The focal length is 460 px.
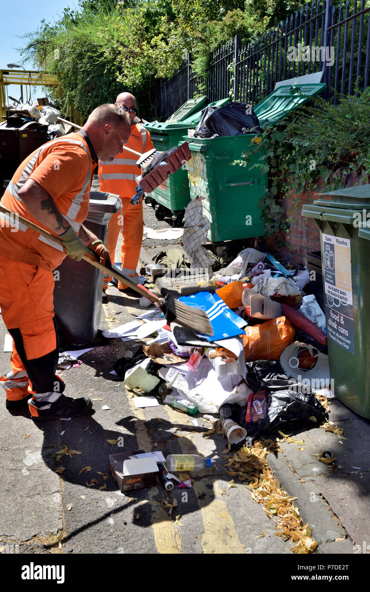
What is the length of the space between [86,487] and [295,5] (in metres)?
11.4

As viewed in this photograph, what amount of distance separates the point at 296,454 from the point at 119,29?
50.0ft

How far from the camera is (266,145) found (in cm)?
522

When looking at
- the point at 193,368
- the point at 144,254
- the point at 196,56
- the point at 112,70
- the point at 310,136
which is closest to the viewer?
the point at 193,368

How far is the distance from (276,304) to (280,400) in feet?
3.78

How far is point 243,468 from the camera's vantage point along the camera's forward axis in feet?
8.42

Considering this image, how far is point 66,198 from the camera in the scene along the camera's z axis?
105 inches

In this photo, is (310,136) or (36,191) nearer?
(36,191)

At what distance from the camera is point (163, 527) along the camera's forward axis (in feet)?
7.17

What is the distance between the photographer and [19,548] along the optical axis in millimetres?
2049

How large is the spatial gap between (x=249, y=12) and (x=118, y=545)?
1150cm

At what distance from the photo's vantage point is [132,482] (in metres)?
2.40

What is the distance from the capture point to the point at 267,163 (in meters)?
5.38

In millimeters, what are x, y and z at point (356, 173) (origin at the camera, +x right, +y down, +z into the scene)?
(1522, -1092, 4070)

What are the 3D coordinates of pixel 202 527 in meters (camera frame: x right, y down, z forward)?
(0.09, 1.10, 2.18)

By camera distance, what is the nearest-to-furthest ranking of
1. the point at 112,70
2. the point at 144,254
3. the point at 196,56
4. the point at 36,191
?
the point at 36,191 < the point at 144,254 < the point at 196,56 < the point at 112,70

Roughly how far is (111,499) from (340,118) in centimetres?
370

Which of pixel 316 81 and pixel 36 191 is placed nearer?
pixel 36 191

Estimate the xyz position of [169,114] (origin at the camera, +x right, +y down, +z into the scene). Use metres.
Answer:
(-0.44, -5.17, 13.04)

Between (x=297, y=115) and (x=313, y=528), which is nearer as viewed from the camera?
(x=313, y=528)

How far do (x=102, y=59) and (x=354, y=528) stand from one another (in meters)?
15.4

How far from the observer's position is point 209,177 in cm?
535
